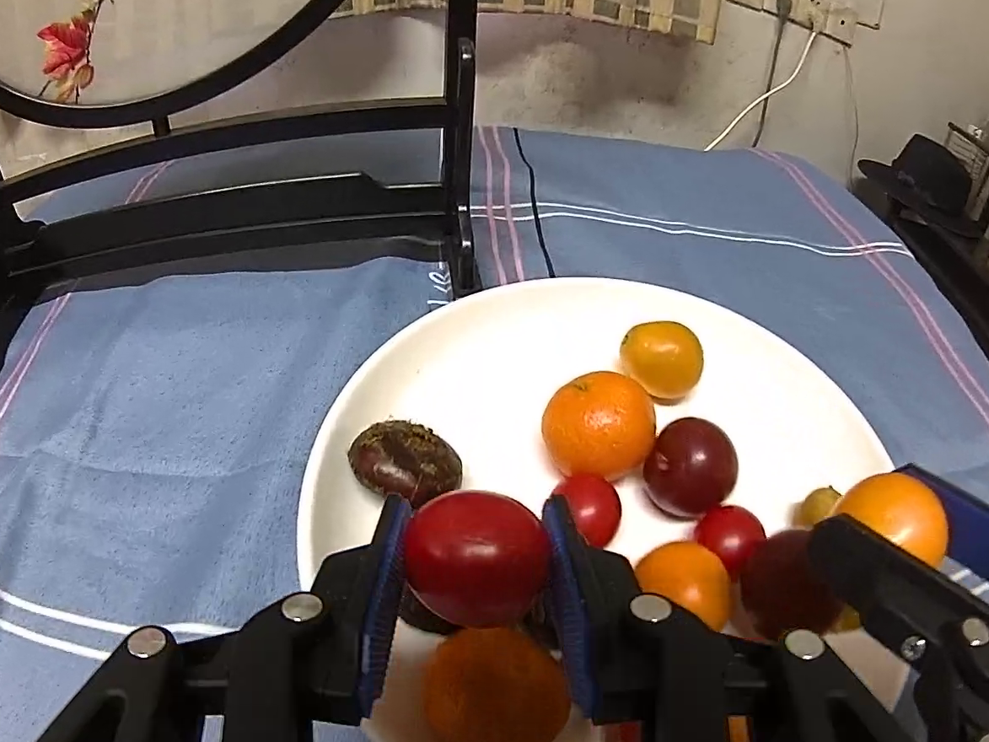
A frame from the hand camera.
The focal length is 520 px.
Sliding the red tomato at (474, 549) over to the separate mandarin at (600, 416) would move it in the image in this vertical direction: up.
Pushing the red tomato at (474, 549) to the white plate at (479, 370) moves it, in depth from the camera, farther
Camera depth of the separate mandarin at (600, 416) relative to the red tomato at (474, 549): farther.
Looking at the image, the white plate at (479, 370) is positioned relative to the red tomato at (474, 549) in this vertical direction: up.
